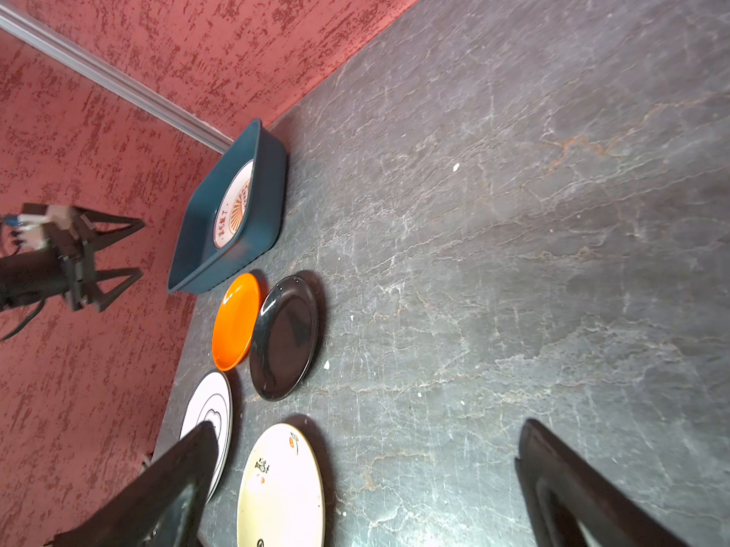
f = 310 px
fingertips to the cream-yellow plate near [281, 504], forward component along the gripper's axis only? Reply in plain English.
12.7cm from the fingertips.
On the wrist camera, does the arm need to shift up or down to be pointed dead at the cream-yellow plate near [281, 504]? Reply in plain English.
Down, in the image.
What's the distance from the claw tips to the black plate near [287, 323]? Reply in plain English.
My estimate: 33.9cm.
Is the cream-yellow plate near [281, 504] located on the left relative to the gripper in this image? Yes or no?
Yes
